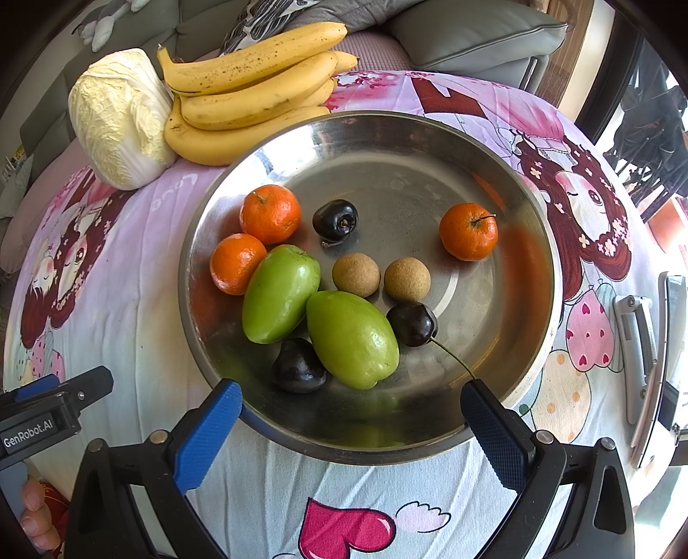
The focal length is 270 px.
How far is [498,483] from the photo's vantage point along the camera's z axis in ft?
0.35

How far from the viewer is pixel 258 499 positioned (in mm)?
114

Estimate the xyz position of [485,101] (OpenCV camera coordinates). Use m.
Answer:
(0.176, -0.261, 0.232)

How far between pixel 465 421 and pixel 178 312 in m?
0.19

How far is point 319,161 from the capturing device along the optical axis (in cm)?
18.9

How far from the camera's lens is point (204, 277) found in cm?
14.6

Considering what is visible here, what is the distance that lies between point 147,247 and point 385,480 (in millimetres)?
254

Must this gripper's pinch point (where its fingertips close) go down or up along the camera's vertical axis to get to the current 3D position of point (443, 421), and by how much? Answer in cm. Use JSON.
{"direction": "down", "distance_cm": 2.1}

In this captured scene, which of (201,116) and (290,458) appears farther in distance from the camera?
(201,116)

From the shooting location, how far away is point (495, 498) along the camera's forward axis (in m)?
0.10

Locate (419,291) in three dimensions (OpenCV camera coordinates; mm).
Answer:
(38, -6, 137)

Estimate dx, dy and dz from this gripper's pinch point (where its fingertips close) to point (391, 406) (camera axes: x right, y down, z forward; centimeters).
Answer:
(2.2, 1.9, 0.3)

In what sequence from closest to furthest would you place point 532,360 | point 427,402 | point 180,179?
point 532,360
point 427,402
point 180,179

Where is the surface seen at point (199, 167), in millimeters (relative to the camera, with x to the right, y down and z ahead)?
(-151, -138, 210)

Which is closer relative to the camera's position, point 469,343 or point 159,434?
point 159,434

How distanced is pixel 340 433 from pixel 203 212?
0.517 ft

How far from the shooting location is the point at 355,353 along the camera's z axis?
4.47 inches

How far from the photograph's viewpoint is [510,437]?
0.06 meters

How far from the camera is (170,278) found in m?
0.17

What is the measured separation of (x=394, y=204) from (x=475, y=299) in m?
0.09

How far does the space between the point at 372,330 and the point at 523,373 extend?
8.0 centimetres

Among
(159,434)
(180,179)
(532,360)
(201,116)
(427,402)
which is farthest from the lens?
(180,179)

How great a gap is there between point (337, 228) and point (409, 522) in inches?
6.92

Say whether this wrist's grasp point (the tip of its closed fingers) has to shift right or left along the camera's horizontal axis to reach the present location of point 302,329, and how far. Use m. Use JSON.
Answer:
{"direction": "left", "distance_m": 0.026}

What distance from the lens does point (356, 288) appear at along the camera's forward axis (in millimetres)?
140

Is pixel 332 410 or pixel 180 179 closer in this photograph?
pixel 332 410

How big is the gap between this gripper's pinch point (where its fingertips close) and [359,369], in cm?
1.7
